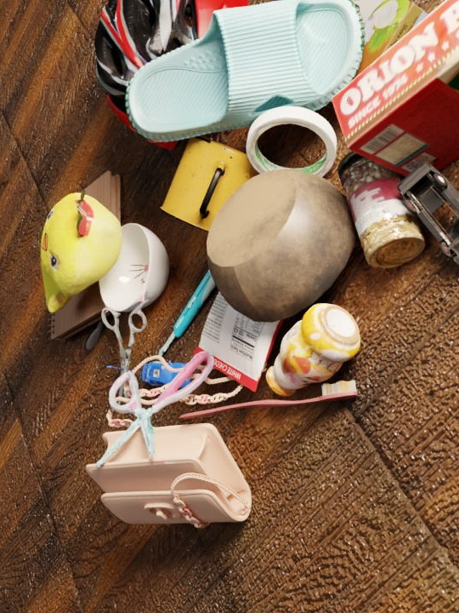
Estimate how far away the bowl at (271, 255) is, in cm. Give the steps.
Edges: (280, 169), (280, 319)
Real size across the line of sight ≈ 15.1 cm
Size in the image = 319 - 169 = 150 px
Focal length ≈ 780 px
Depth = focal length · real size / size in the image = 780 · 15.1 / 150 = 78.5 cm
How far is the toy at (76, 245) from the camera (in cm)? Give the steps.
Edges: (63, 197), (63, 307)
Real size across the line of sight ≈ 14.2 cm
Size in the image = 307 - 197 = 110 px
Depth = focal length · real size / size in the image = 780 · 14.2 / 110 = 100.7 cm
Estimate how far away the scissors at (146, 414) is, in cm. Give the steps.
Edges: (96, 465), (212, 356)
Real size across the line of sight ≈ 17.5 cm
Size in the image = √((212 - 96)² + (465 - 356)²) = 159 px
Depth = focal length · real size / size in the image = 780 · 17.5 / 159 = 85.8 cm
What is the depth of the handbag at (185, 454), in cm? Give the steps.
Edges: (203, 351), (202, 527)
Real size across the line of sight ≈ 19.7 cm
Size in the image = √((203 - 202)² + (527 - 351)²) = 176 px
Depth = focal length · real size / size in the image = 780 · 19.7 / 176 = 87.3 cm
